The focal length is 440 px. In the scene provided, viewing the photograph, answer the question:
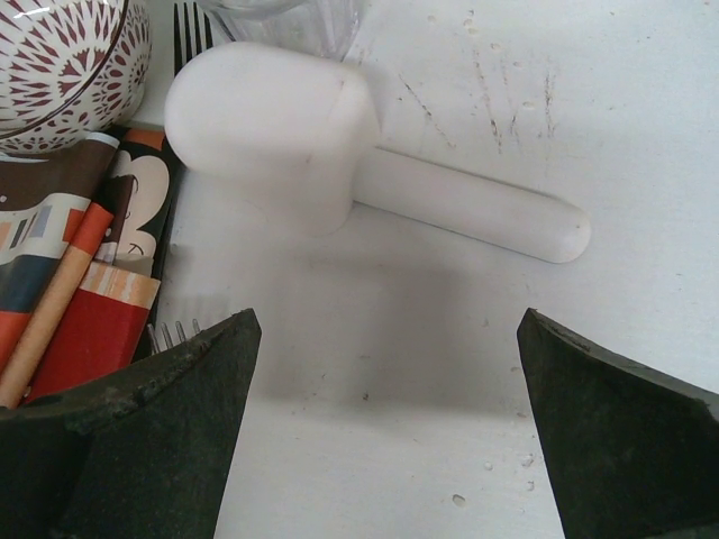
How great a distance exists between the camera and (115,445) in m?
0.068

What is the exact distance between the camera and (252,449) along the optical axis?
0.592ft

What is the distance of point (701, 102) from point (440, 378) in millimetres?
169

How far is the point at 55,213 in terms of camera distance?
0.181m

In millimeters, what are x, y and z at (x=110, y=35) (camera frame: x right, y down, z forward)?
(-101, -96, 176)

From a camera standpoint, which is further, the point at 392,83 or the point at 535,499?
the point at 392,83

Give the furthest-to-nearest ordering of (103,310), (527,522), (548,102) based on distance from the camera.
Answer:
(548,102) > (103,310) > (527,522)

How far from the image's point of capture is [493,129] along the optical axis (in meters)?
0.204

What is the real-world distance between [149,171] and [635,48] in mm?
236

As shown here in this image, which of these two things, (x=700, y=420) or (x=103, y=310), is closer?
(x=700, y=420)

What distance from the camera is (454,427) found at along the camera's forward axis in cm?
17.2

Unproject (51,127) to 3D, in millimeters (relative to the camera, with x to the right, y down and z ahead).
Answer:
(-123, -58, 174)

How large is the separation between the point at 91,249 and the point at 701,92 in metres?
0.280

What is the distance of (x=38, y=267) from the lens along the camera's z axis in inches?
6.96

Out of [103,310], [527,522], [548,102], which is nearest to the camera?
[527,522]

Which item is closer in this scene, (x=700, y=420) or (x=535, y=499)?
(x=700, y=420)

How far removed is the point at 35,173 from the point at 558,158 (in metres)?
0.248

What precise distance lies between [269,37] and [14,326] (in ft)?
0.520

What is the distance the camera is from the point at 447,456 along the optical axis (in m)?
0.170

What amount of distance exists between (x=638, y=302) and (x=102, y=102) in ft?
0.769

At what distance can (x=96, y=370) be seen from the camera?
17.5cm

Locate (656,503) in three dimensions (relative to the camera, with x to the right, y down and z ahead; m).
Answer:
(0.052, 0.041, 0.076)

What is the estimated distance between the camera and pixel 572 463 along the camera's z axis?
10.4cm
